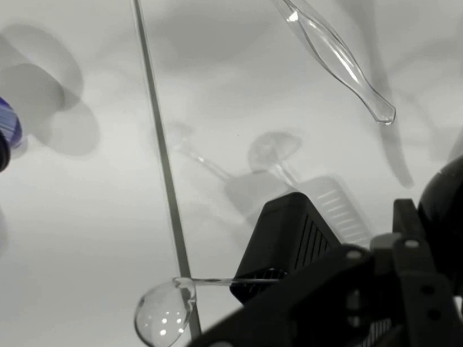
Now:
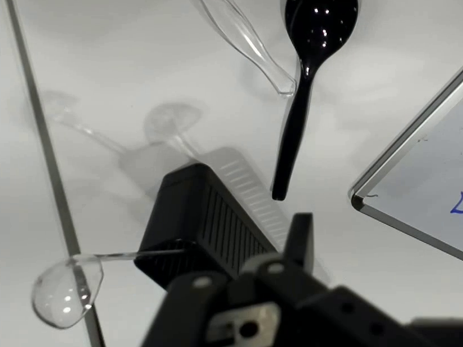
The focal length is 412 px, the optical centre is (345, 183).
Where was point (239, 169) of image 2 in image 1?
[336, 198]
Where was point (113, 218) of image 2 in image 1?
[218, 242]
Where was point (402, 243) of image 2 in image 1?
out of view
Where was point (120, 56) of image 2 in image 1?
[230, 89]
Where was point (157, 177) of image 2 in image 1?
[258, 205]
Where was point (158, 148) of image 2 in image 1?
[260, 176]
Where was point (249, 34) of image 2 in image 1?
[348, 61]
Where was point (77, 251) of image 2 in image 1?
[188, 273]
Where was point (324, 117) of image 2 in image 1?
[425, 146]
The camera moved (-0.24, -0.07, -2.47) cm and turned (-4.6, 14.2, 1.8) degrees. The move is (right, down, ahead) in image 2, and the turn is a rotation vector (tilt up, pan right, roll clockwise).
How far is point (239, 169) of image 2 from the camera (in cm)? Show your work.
Same point in image 1: (336, 198)
Lens distortion: small
With the camera's turn undone = (336, 198) rotated by (4.6, -14.2, -1.8) degrees = (231, 167)
Parallax in x = 231 − 239 = -8 px, too small to triangulate
Estimated depth ≈ 44.9 cm
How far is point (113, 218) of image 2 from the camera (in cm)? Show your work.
Same point in image 1: (218, 242)
Lens distortion: small
With the camera's turn undone = (218, 242) rotated by (4.6, -14.2, -1.8) degrees = (98, 219)
Parallax in x = 98 − 113 = -15 px
Pixels from centre = 98 − 345 = -247 px
Depth = (focal length × move right − pixels from centre × move ahead) / parallax = (412 × (-0.24) − (-247) × (-2.47)) / (-15) = (-98.88 − 610.09) / (-15) = -708.97 / (-15) = 47.3 cm
